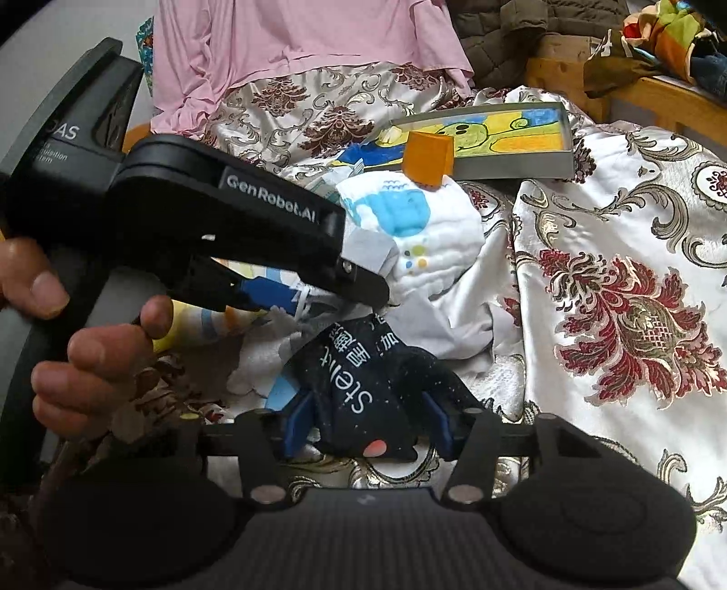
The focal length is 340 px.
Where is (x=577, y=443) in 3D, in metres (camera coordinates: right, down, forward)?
(0.055, 0.034, 0.072)

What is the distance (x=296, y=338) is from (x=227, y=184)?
10.7 centimetres

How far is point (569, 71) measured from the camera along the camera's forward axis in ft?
1.55

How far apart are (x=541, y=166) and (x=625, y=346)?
0.24 m

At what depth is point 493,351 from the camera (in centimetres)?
19.7

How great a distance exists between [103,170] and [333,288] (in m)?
0.11

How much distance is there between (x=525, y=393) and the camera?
190mm

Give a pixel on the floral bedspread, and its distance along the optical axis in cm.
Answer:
(614, 295), 22.1 cm

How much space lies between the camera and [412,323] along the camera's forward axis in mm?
165

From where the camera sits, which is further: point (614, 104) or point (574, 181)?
point (614, 104)

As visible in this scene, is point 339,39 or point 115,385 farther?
point 339,39

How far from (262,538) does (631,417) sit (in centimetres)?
20.6

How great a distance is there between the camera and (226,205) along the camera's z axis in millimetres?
93

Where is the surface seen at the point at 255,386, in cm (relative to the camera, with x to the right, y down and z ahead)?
(-7.6, 4.8, 21.6)

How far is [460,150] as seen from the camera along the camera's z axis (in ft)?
1.53

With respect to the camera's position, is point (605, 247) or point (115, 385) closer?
point (115, 385)

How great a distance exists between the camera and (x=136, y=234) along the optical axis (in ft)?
0.32

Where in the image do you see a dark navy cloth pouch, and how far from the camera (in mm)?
[377,377], 150 mm

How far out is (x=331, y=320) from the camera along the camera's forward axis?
0.561 ft
